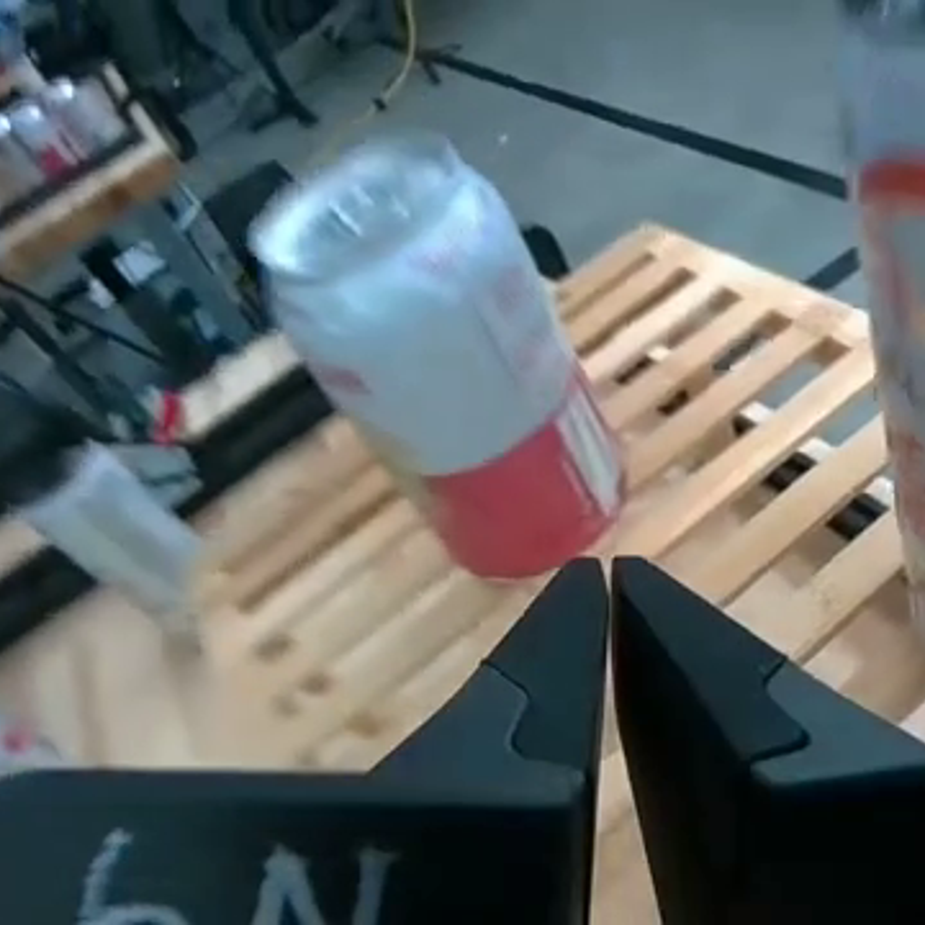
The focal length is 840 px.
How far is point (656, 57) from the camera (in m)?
3.016
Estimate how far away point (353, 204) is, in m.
0.201
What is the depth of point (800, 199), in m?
2.091
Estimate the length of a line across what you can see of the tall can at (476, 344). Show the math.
True size ≈ 5.9 cm
Endpoints: (352, 419), (550, 300)
Size in the image = √((550 − 352)² + (419 − 300)²) = 231 px
